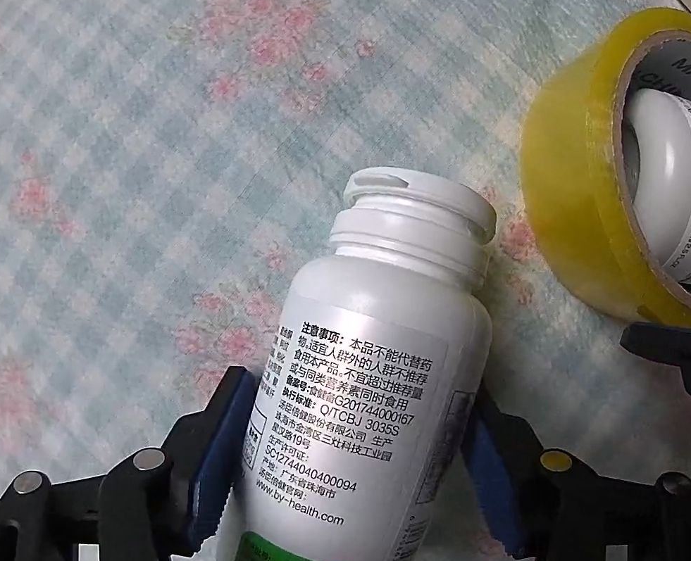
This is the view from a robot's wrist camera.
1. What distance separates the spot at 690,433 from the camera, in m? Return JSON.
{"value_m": 0.113}
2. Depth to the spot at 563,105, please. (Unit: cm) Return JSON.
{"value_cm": 8.4}
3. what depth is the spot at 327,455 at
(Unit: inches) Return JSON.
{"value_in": 3.0}
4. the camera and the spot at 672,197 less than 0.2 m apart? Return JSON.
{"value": true}
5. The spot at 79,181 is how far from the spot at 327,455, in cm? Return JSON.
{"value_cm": 11.1}
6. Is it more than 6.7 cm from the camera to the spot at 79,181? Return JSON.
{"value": true}
